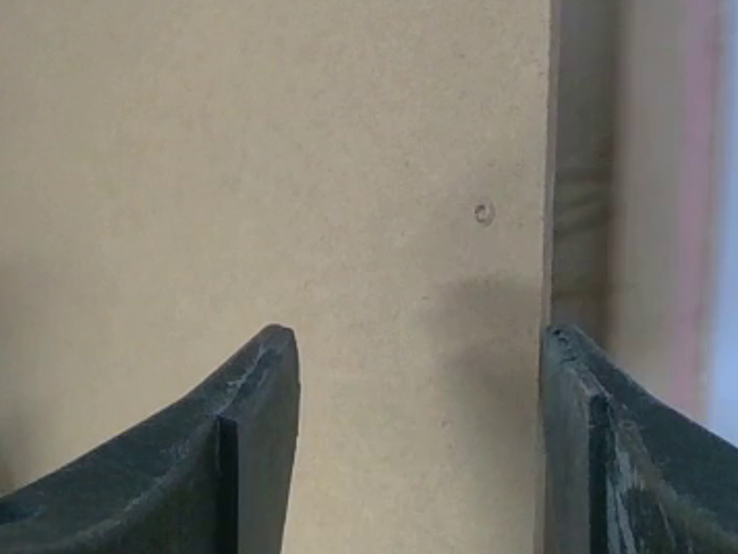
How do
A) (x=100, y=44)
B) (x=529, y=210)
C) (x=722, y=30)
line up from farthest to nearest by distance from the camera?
(x=100, y=44) → (x=722, y=30) → (x=529, y=210)

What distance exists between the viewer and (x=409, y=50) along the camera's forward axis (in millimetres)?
181

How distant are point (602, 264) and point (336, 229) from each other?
0.073 metres

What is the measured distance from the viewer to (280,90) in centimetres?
20.9

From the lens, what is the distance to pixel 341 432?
0.664 feet

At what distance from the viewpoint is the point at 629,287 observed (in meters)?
0.224

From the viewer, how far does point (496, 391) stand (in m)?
0.173

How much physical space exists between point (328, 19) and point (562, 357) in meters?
0.104

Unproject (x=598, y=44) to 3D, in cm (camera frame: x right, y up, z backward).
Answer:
(5.9, 5.9, -22.5)

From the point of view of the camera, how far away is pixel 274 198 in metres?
0.213

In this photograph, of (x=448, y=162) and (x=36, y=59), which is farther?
(x=36, y=59)

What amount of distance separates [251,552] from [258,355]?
2.9 cm

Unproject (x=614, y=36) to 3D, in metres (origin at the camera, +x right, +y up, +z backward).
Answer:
(0.062, 0.061, -0.223)

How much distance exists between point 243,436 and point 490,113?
90 mm

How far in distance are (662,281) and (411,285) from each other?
7.2 centimetres

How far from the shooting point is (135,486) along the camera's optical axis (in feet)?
0.274

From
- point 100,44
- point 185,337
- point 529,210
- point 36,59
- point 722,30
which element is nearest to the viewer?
point 529,210

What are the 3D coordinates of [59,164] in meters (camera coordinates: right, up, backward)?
(-0.097, 0.035, -0.288)

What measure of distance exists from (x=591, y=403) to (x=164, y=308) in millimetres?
163

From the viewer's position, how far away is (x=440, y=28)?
0.576 feet

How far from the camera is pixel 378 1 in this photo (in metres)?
0.186

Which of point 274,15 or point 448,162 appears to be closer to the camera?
point 448,162
